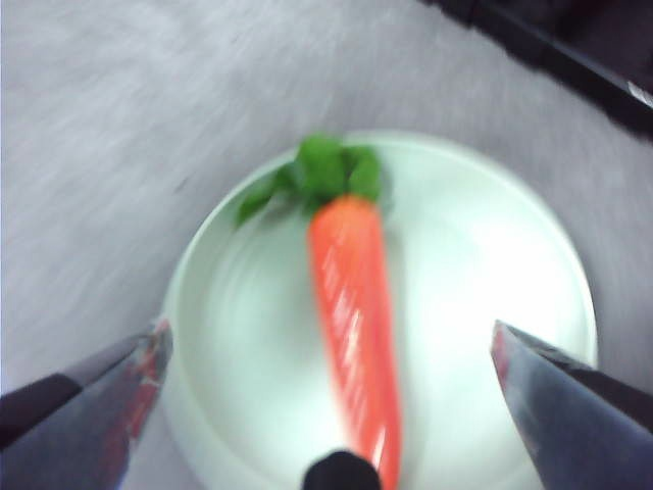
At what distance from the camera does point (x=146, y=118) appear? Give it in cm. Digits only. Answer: 31.3
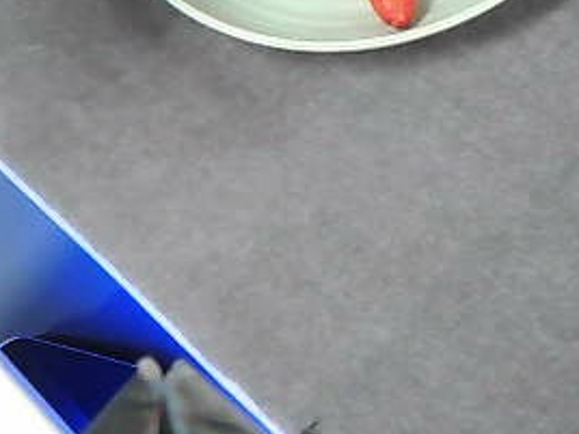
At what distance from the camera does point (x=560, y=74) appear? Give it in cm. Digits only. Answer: 35.6
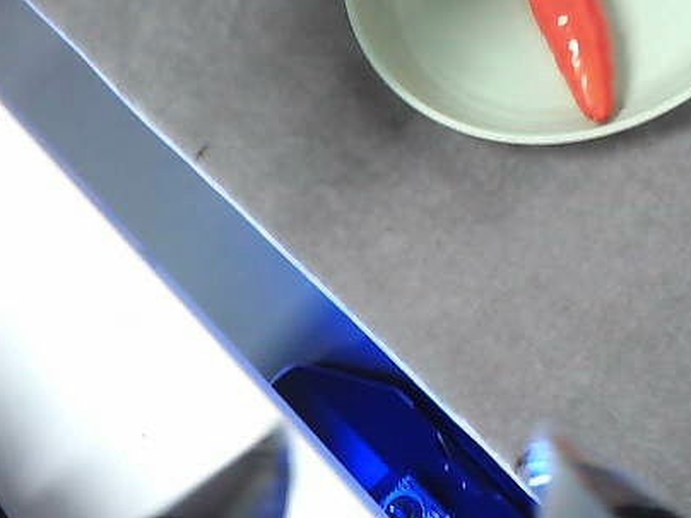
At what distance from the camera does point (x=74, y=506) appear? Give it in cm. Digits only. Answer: 36.8
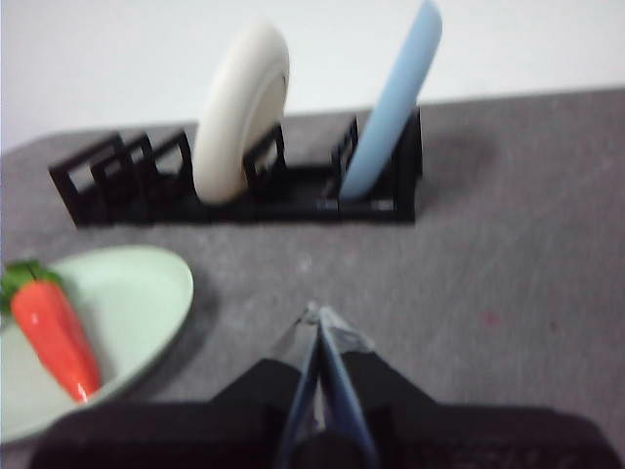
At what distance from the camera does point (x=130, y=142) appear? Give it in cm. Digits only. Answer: 53.4
